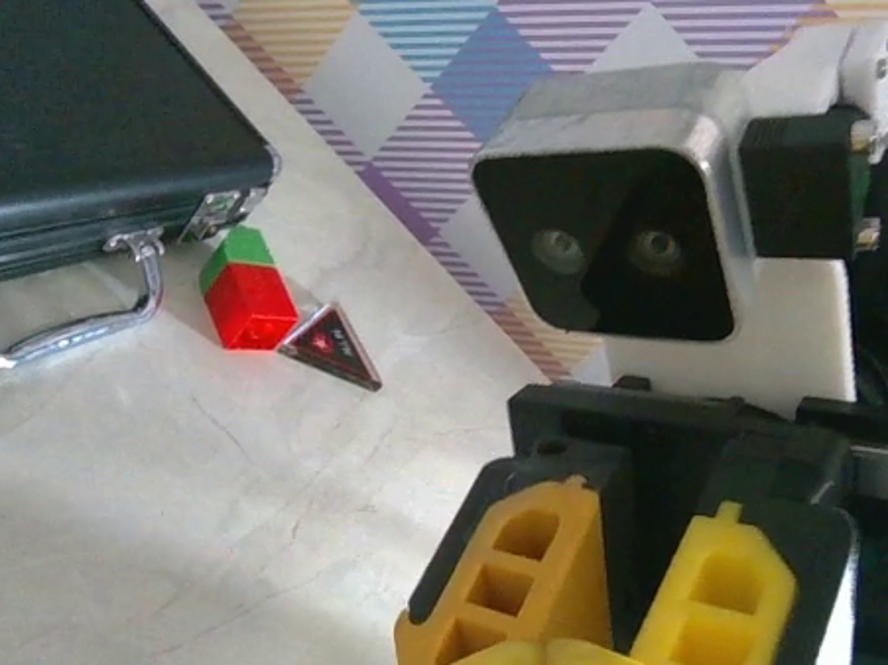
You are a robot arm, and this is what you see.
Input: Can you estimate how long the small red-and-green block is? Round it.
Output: approximately 0.06 m
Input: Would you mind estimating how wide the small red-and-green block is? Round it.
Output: approximately 0.04 m
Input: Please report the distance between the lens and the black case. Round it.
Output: approximately 0.35 m
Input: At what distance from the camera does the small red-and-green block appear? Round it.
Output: approximately 0.42 m
